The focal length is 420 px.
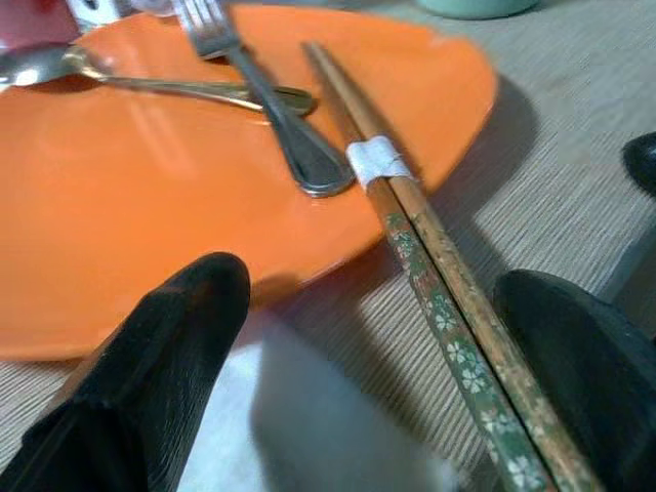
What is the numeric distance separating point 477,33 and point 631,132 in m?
0.110

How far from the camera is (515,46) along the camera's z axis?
0.215 m

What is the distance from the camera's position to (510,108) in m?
0.178

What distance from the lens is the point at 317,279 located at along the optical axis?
0.372 feet

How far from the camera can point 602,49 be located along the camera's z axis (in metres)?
0.202

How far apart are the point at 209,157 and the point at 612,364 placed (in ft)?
0.490

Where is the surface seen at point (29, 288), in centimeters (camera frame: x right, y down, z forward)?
(-9.2, 1.4, 12.5)

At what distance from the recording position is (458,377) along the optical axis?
0.260ft

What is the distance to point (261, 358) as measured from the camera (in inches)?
4.38

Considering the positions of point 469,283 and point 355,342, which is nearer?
point 469,283

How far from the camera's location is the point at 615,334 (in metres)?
0.067

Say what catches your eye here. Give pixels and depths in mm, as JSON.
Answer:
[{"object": "taped chopsticks", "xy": [431, 298], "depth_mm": 91}]

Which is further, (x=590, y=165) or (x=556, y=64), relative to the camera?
(x=556, y=64)

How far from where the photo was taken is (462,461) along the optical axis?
0.299 feet

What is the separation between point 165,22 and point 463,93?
192 millimetres

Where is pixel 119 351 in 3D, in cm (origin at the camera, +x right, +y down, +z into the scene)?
(-3.3, 1.7, 6.4)

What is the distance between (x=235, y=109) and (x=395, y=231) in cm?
11.8

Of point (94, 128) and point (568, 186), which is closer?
point (568, 186)
